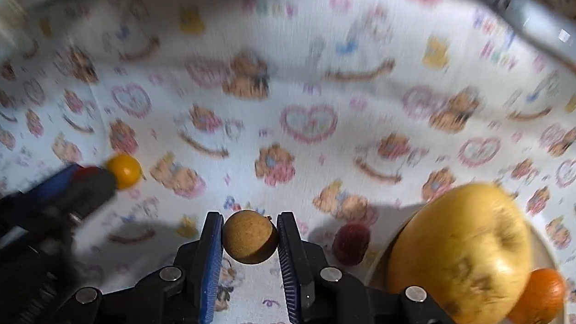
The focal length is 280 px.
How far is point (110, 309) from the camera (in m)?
0.064
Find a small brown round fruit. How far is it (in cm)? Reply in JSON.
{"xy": [248, 234], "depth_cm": 10.7}
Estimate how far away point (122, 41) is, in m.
0.159
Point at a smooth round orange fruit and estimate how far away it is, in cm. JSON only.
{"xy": [124, 166], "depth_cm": 20.4}
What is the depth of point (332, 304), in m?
0.070
